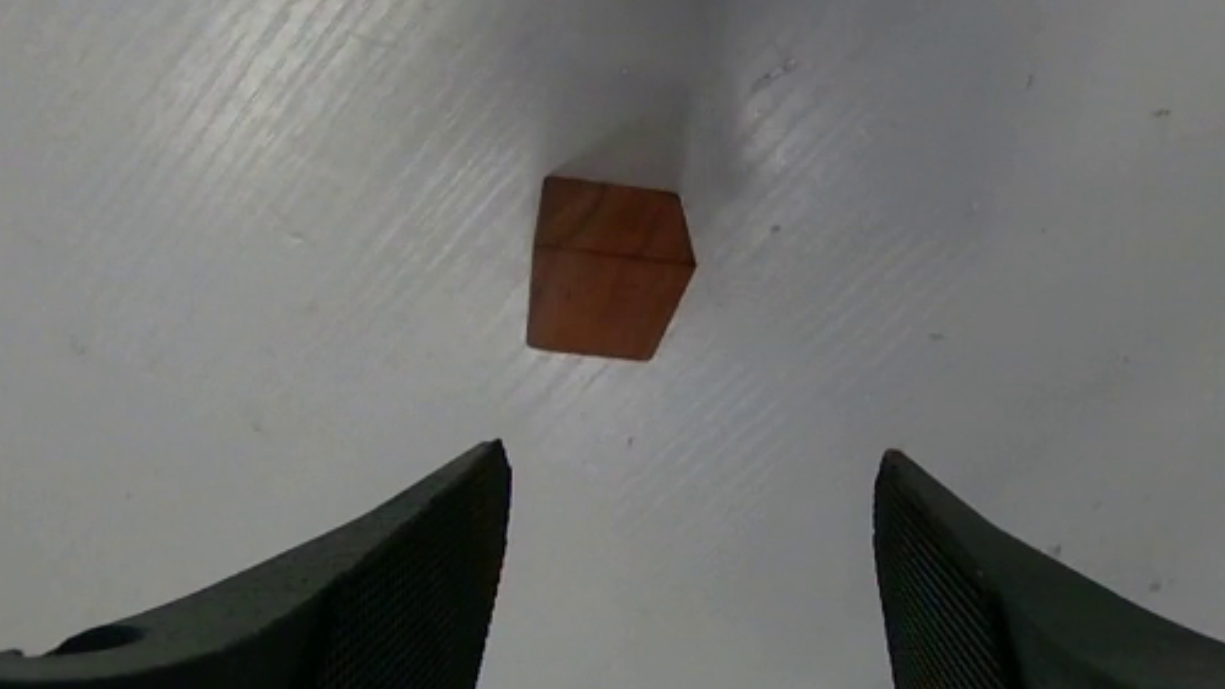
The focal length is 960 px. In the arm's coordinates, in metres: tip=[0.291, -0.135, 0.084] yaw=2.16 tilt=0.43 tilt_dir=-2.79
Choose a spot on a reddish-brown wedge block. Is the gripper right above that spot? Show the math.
Reddish-brown wedge block: at (611, 251)
Spot straight below the gripper: (669, 316)
Gap right in the picture ≈ -0.011 m
Gap up in the picture ≈ 0.019 m
Picture right, in the arm's axes = (cos(yaw), sin(yaw)) = (cos(2.16), sin(2.16)) = (-0.556, 0.831)
Picture up, in the arm's axes = (-sin(yaw), cos(yaw)) = (-0.831, -0.556)
Move = gap right · picture right + gap up · picture up = -0.011 · (-0.556, 0.831) + 0.019 · (-0.831, -0.556) = (-0.010, -0.020) m
Goal = tip + move = (0.291, -0.135) + (-0.010, -0.020) = (0.281, -0.155) m
Distance to move = √((-0.010)² + (-0.020)²) = 0.022 m
Lined up (within 0.02 m)? 0.022 ≥ 0.02, so no
